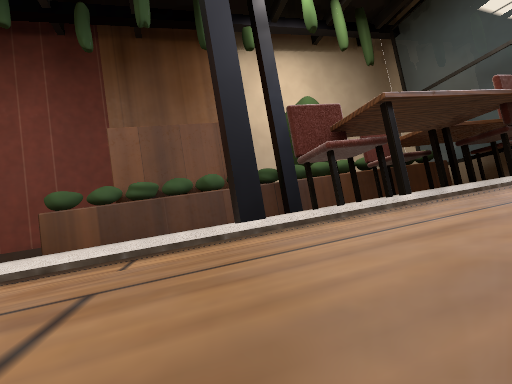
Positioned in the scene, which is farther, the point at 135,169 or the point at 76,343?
the point at 135,169

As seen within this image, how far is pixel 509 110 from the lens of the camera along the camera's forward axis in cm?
252.1

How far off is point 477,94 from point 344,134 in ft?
3.348

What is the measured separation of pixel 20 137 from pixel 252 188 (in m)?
3.898

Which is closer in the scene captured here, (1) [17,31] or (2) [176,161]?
(2) [176,161]

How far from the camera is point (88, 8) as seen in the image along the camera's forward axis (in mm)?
3871

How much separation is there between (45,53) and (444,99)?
516.7cm

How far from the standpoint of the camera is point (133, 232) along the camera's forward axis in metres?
3.092

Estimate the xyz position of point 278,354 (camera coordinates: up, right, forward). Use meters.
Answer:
(-0.040, 0.006, 0.068)

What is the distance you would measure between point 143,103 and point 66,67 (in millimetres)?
1179

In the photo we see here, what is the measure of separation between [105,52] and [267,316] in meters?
5.388

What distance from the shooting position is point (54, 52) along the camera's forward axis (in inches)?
163.82

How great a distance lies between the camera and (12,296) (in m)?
0.255

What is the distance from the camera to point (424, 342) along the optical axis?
6.2cm

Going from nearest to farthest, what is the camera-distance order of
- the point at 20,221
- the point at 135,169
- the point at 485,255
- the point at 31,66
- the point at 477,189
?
the point at 485,255, the point at 477,189, the point at 135,169, the point at 20,221, the point at 31,66

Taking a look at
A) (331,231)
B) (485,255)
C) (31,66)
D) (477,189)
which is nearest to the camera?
(485,255)

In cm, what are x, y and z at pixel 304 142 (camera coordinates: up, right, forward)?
(43.2, 42.3, 242.2)

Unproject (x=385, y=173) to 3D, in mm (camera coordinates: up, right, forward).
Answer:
(141, 984, 2110)

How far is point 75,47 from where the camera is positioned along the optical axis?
4.257 m

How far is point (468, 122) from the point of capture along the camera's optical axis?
10.687 ft

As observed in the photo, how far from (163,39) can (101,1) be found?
959 millimetres

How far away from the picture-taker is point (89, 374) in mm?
74

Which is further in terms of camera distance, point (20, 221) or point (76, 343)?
point (20, 221)
